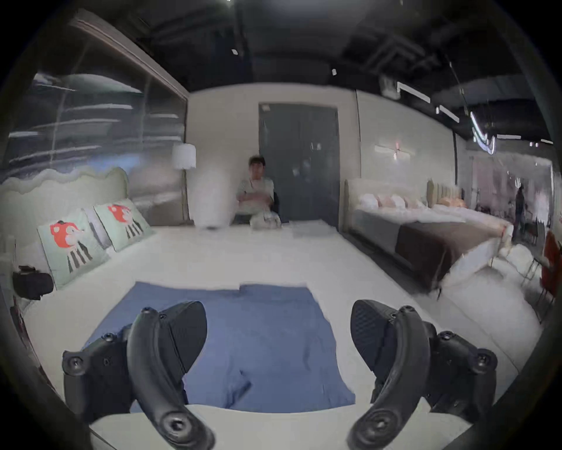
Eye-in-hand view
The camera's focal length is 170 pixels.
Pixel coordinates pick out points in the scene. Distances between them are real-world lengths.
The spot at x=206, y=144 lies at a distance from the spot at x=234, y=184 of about 89.6 centimetres.
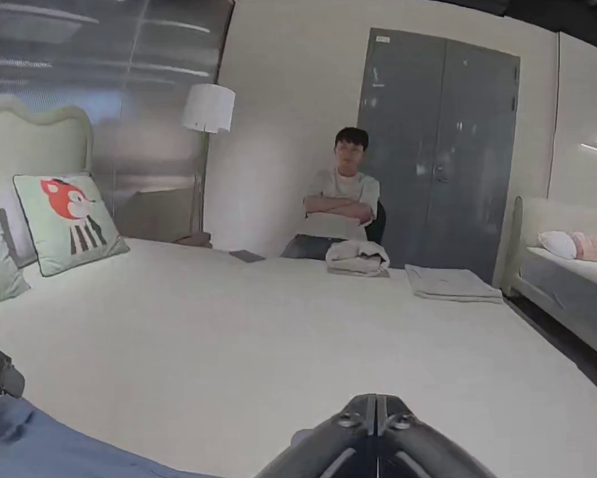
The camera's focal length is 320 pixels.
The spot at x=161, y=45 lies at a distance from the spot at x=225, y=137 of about 105.4 centimetres.
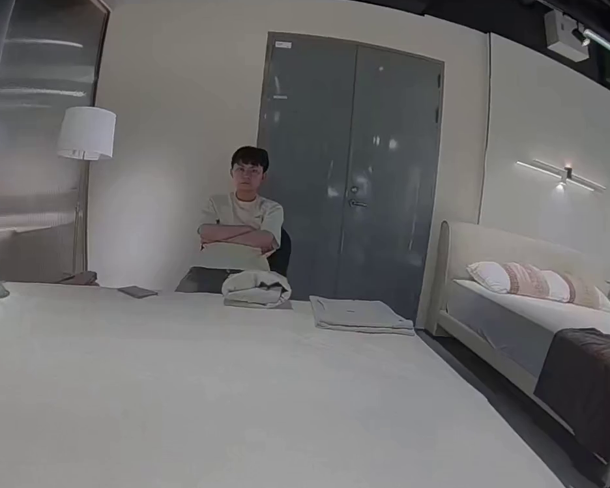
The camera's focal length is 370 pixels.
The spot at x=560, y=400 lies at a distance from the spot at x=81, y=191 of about 333.4 centimetres.
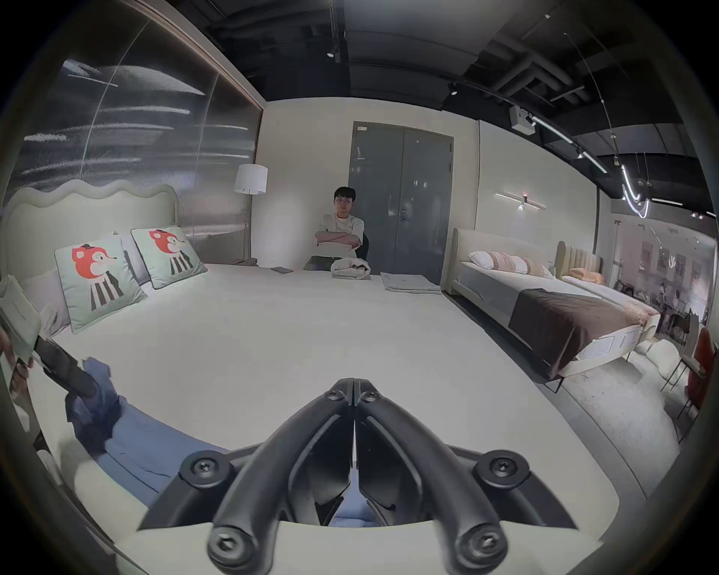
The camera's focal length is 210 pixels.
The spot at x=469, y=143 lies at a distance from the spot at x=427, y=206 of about 127.9 centimetres.
